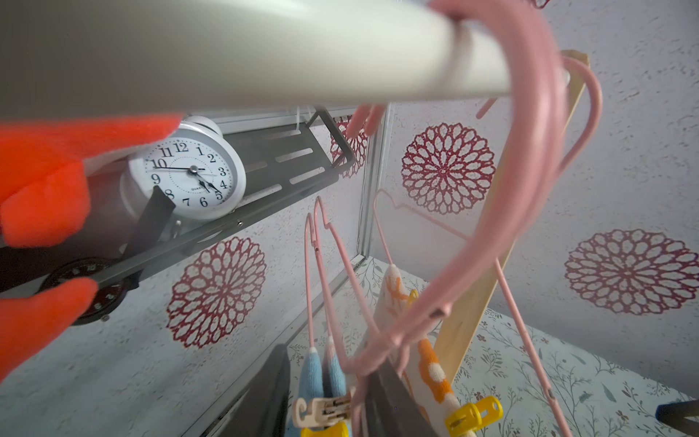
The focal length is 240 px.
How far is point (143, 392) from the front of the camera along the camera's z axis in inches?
12.58

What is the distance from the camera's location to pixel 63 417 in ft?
0.81

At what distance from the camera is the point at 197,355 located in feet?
1.24

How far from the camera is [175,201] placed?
18.0 cm

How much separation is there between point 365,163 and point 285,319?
1.321ft

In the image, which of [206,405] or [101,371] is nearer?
[101,371]

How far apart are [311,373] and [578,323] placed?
0.73m

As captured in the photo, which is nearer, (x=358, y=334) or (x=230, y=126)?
(x=230, y=126)

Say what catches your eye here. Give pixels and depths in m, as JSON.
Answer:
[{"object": "black round dial", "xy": [109, 294], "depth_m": 0.156}, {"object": "grey wall shelf", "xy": [288, 166], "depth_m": 0.319}, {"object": "white alarm clock", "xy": [189, 172], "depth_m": 0.195}]

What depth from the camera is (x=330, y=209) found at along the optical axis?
547 millimetres

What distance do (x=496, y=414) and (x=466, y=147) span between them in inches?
19.46

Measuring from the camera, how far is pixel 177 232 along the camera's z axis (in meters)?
0.18

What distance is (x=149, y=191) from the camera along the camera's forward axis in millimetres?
164

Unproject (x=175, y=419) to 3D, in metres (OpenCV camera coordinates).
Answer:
(-0.236, 0.287, 0.368)

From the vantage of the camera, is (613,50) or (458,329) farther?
(613,50)

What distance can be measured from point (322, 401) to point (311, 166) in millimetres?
307

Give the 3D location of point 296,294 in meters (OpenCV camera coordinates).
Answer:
(-0.083, 0.166, 0.556)

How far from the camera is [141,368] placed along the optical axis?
12.21 inches
